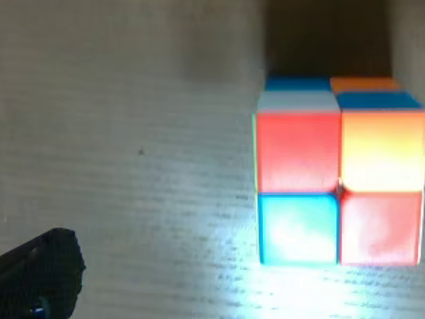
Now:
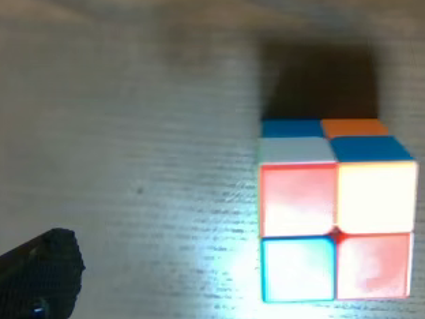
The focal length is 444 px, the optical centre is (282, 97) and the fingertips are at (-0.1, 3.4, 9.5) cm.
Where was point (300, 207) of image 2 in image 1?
[300, 161]
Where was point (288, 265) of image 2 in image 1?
[287, 223]
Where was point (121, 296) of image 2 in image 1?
[123, 262]
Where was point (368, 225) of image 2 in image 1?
[375, 183]
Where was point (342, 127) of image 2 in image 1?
[351, 83]
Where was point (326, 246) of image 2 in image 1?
[329, 204]
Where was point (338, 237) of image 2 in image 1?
[342, 195]
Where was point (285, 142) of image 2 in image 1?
[288, 94]
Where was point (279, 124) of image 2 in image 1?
[285, 80]
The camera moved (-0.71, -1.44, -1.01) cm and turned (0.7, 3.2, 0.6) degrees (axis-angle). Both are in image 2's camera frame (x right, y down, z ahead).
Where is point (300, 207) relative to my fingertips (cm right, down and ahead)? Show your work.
Same point in image 1: (300, 161)
Lens distortion: small
With the camera's turn undone = (300, 161) rotated by (-0.7, -3.2, -0.6) degrees = (276, 166)
Parallax in y = 166 - 207 = -41 px
Pixels from centre = 166 - 97 = 69 px
Depth = (focal length * move down - pixels from centre * move ahead) / parallax = (444 * (-1.44) - 69 * (-1.01)) / (-41) = (-639.36 - (-69.69)) / (-41) = -569.67 / (-41) = 13.9 cm
Right of the camera = (x - centre x) * depth / focal length = (300 - 282) * 13.9 / 444 = 0.6 cm
Down from the camera = (y - centre y) * depth / focal length = (207 - 97) * 13.9 / 444 = 3.4 cm
From the fingertips = (right, down, depth) - fingertips = (0.6, 3.4, 13.9) - (-0.1, 3.4, 9.5) = (0.7, 0.0, 4.4) cm
Between the fingers? no
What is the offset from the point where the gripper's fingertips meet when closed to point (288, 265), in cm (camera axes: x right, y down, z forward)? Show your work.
Same point in image 1: (287, 223)
Lens distortion: small
With the camera's turn undone = (287, 223) rotated by (-0.7, -3.2, -0.6) degrees = (264, 229)
Parallax in y = 229 - 265 = -36 px
Pixels from centre = 229 - 97 = 132 px
Depth = (focal length * move down - pixels from centre * move ahead) / parallax = (444 * (-1.44) - 132 * (-1.01)) / (-36) = (-639.36 - (-133.32)) / (-36) = -506.04 / (-36) = 14.1 cm
Right of the camera = (x - centre x) * depth / focal length = (288 - 282) * 14.1 / 444 = 0.2 cm
Down from the camera = (y - centre y) * depth / focal length = (265 - 97) * 14.1 / 444 = 5.3 cm
From the fingertips = (right, down, depth) - fingertips = (0.2, 5.3, 14.1) - (-0.1, 3.4, 9.5) = (0.3, 1.9, 4.6) cm
Between the fingers? no
